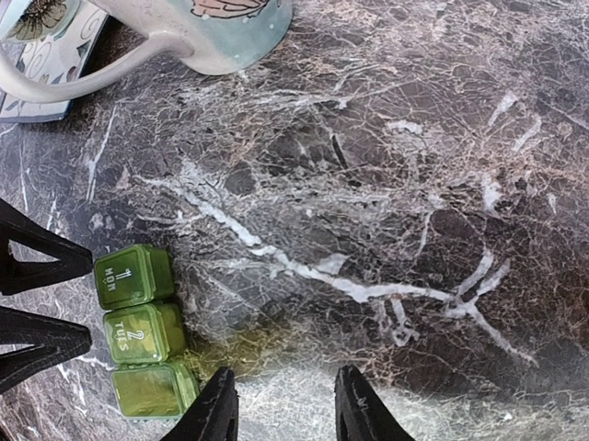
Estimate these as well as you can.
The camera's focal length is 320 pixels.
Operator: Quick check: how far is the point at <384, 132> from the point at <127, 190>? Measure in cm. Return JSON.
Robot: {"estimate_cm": 14.9}
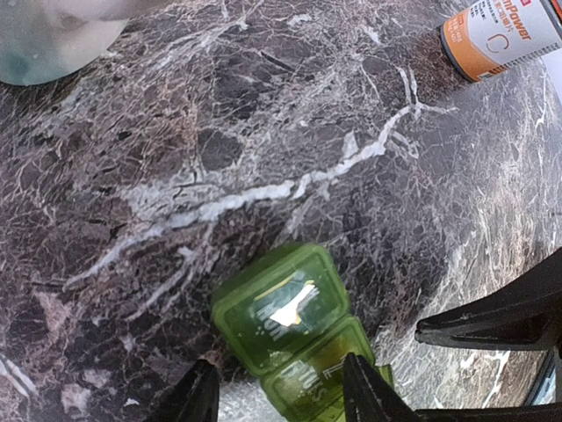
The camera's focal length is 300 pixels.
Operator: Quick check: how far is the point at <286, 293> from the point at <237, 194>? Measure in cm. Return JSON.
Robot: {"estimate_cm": 4.2}
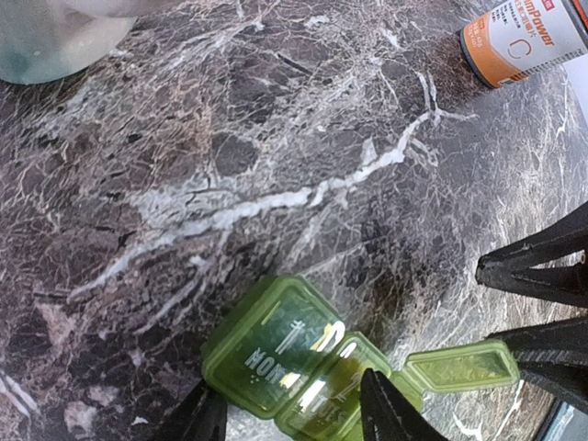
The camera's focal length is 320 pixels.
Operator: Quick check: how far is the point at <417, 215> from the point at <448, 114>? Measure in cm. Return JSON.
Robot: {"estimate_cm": 6.9}
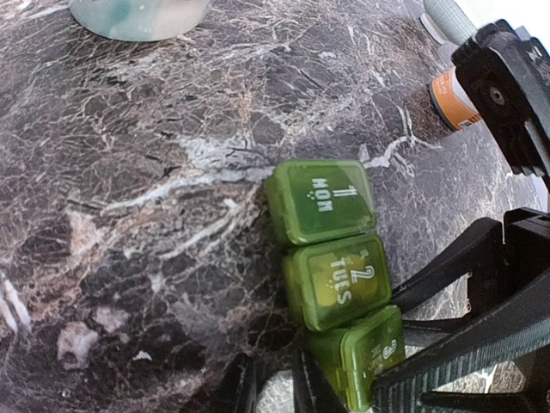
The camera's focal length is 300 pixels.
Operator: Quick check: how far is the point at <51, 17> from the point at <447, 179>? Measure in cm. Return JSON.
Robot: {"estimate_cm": 26.7}
